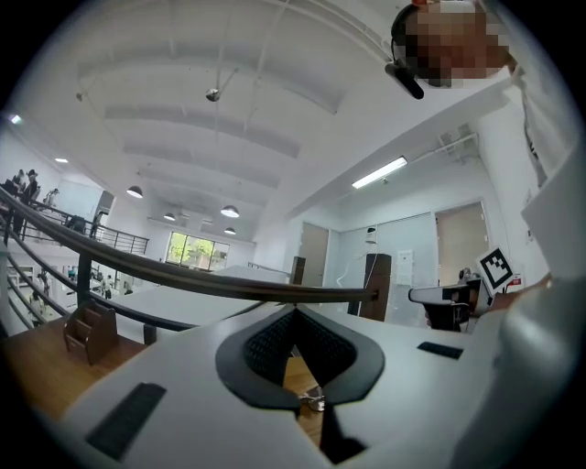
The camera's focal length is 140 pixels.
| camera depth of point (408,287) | 2.1 m |
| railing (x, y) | (184,280) |
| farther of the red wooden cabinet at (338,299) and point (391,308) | not in frame |
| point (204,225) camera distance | 5.7 m |
